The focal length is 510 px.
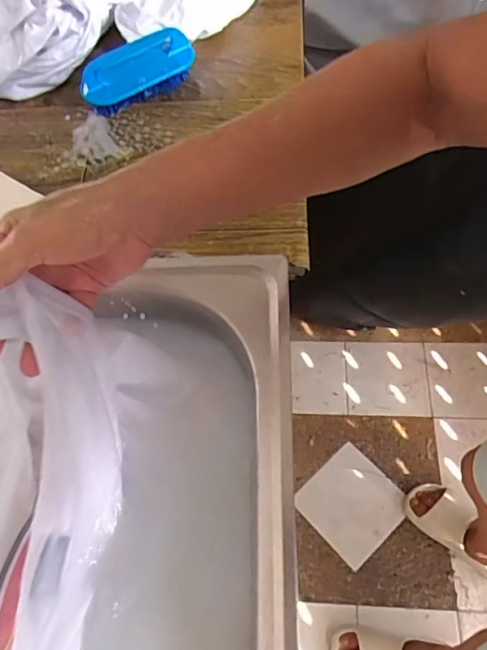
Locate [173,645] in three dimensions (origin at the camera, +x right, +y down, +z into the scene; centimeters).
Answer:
(-4.9, 22.4, 35.6)

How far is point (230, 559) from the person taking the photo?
388 millimetres

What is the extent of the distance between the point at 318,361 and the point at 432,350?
287mm

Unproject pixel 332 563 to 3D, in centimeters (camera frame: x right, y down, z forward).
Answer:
(18.9, 50.5, 108.2)

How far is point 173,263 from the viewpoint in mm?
450

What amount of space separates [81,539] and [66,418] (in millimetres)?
113

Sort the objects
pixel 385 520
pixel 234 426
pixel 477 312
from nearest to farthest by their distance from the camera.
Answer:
pixel 234 426 < pixel 477 312 < pixel 385 520

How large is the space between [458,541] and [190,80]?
0.99m

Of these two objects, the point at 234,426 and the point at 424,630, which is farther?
the point at 424,630

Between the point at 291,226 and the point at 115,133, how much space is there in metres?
0.22

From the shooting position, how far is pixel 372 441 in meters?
1.19

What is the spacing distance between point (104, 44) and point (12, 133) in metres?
0.15

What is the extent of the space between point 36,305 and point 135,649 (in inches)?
9.77

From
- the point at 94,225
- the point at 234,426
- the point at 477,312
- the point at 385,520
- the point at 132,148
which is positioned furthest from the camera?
the point at 385,520

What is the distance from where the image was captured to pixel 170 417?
441mm

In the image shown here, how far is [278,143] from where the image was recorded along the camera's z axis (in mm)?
322

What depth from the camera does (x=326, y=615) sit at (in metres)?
1.03

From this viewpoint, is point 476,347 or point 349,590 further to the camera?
point 476,347

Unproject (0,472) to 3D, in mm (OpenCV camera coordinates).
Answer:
(-174, 105, 364)

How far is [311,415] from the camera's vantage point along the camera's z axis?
1.22 m

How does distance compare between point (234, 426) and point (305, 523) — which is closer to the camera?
point (234, 426)

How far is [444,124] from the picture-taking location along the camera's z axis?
319mm

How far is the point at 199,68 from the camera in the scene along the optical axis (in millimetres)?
572
